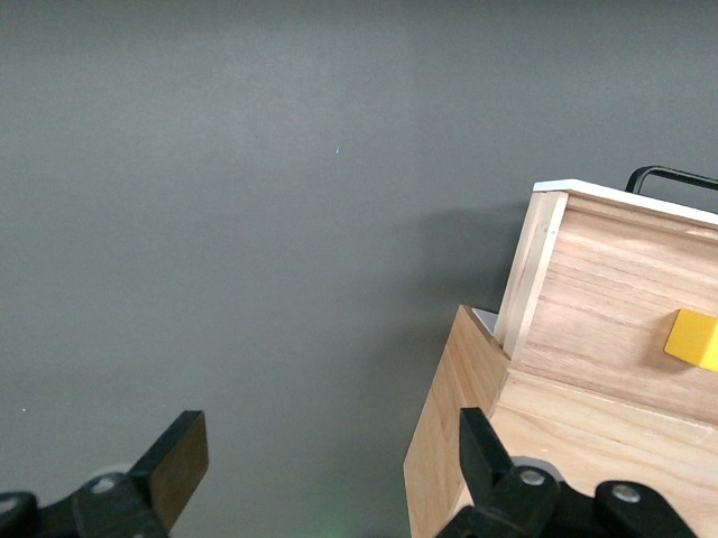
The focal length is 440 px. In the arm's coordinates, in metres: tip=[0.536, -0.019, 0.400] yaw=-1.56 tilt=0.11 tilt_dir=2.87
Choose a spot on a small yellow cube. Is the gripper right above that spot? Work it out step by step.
Small yellow cube: at (692, 340)
Where the gripper would land: (364, 260)
Error right in the image ≈ 0.325 m
Error up in the image ≈ -0.060 m
Image right, in the arm's axes = (cos(yaw), sin(yaw)) = (cos(-1.56), sin(-1.56)) = (0.011, -1.000)
Image up, in the arm's axes = (-sin(yaw), cos(yaw)) = (1.000, 0.011)
Move = error right × image right + error up × image up = 0.325 × (0.011, -1.000) + (-0.060) × (1.000, 0.011) = (-0.056, -0.326) m
New position = tip + move = (0.536, -0.019) + (-0.056, -0.326) = (0.480, -0.345) m
Length of the move = √((-0.056)² + (-0.326)²) = 0.331 m
Lined up (within 0.02 m)? 0.331 ≥ 0.02, so no
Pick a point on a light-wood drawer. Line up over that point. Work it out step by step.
Light-wood drawer: at (606, 325)
Where the gripper would land: (364, 260)
Error right in the image ≈ 0.257 m
Error up in the image ≈ -0.054 m
Image right, in the arm's axes = (cos(yaw), sin(yaw)) = (cos(-1.56), sin(-1.56)) = (0.011, -1.000)
Image up, in the arm's axes = (-sin(yaw), cos(yaw)) = (1.000, 0.011)
Move = error right × image right + error up × image up = 0.257 × (0.011, -1.000) + (-0.054) × (1.000, 0.011) = (-0.051, -0.258) m
New position = tip + move = (0.536, -0.019) + (-0.051, -0.258) = (0.485, -0.277) m
Length of the move = √((-0.051)² + (-0.258)²) = 0.263 m
Lined up to begin with (within 0.02 m)? 0.263 ≥ 0.02, so no
